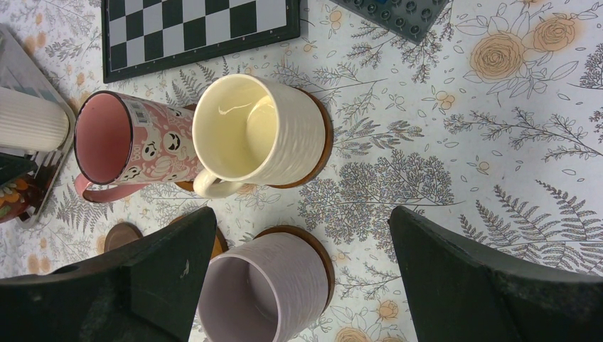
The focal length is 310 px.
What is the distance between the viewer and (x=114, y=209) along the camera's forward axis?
18.41 inches

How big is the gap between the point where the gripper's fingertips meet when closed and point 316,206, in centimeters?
18.0

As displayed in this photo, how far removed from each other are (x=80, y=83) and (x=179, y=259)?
0.54m

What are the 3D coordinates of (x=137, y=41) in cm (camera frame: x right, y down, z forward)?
(-22.6, -18.0, 41.3)

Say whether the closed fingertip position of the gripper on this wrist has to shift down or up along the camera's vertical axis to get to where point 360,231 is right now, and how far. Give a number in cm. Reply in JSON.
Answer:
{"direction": "down", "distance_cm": 3.9}

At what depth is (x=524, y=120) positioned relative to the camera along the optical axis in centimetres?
25.0

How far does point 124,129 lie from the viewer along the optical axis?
27.1 centimetres

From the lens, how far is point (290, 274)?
0.26 m

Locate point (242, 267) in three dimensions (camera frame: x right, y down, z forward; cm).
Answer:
(-6.7, 10.1, 33.4)

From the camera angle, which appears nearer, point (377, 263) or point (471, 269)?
point (471, 269)

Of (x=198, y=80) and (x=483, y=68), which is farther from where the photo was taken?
(x=198, y=80)

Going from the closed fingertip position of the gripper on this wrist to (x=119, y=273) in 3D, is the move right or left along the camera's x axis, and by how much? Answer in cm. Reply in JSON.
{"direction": "left", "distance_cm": 4.4}

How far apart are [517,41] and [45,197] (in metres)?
0.71

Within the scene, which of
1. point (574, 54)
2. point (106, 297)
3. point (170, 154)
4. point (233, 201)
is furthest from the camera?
point (233, 201)

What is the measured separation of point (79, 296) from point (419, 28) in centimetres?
30.4

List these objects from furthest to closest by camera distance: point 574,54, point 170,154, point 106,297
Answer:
point 170,154 → point 574,54 → point 106,297

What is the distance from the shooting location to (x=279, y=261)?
0.27 m

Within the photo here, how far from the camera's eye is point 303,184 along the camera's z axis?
32.9 cm

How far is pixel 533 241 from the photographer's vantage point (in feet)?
0.81

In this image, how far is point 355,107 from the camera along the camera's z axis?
0.31 m

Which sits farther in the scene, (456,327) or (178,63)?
(178,63)

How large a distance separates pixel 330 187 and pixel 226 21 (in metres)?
0.22

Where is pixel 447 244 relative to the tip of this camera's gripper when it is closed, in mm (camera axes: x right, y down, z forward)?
(44, 3, -57)

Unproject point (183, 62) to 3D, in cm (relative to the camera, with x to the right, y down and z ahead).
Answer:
(-15.1, -14.0, 38.2)

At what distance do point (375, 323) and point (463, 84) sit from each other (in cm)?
23.9

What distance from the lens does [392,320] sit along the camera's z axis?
297mm

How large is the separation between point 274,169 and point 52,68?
0.53 metres
